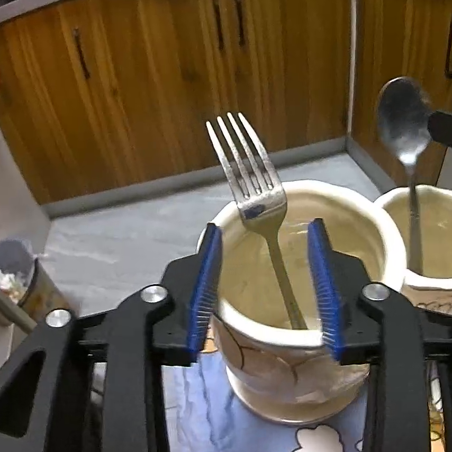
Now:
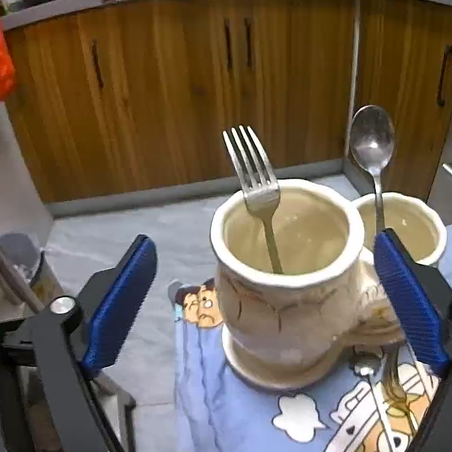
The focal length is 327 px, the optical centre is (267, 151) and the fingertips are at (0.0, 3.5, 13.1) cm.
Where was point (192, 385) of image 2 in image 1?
[196, 421]
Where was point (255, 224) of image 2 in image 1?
[256, 240]
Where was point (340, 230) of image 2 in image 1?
[366, 240]
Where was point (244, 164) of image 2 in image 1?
[237, 166]
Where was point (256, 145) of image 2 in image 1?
[251, 137]
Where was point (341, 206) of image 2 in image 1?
[365, 210]
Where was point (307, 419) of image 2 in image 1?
out of view
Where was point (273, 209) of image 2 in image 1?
[278, 221]
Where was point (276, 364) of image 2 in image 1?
[291, 402]
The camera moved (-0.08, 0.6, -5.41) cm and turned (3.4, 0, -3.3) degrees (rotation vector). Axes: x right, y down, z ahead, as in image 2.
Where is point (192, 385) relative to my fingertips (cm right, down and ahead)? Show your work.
In image 1: (196, 421)
Lens distortion: too large to triangulate
Estimated depth ~ 20.8 cm
Right of the camera ~ -6.0 cm
Down from the camera ~ 18.7 cm
Offset = (right, down, depth) - fingertips = (-6.0, 18.7, 20.8) - (0.0, 3.5, 13.1) = (-6.0, 15.2, 7.7) cm
Between the fingers? no
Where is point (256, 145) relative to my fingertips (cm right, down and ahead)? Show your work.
In image 1: (251, 137)
Lens distortion: small
Without the rotation = (251, 137) rotated by (-3.4, 0, 3.3) degrees = (251, 156)
Parallax in y = 156 - 145 = 11 px
Pixels from centre = 156 - 151 = 5 px
Depth = (focal length * move down - pixels from centre * move ahead) / parallax = (327 * 0.6 - 5 * (-5.41)) / 11 = (196.2 - (-27.05)) / 11 = 223.25 / 11 = 20.3 cm
Right of the camera = (x - centre x) * depth / focal length = (256 - 267) * 20.3 / 327 = -0.7 cm
Down from the camera = (y - centre y) * depth / focal length = (145 - 151) * 20.3 / 327 = -0.4 cm
Offset = (right, down, depth) - fingertips = (-0.7, -0.4, 20.3) - (0.0, 3.5, 13.1) = (-0.7, -3.9, 7.2) cm
Between the fingers? no
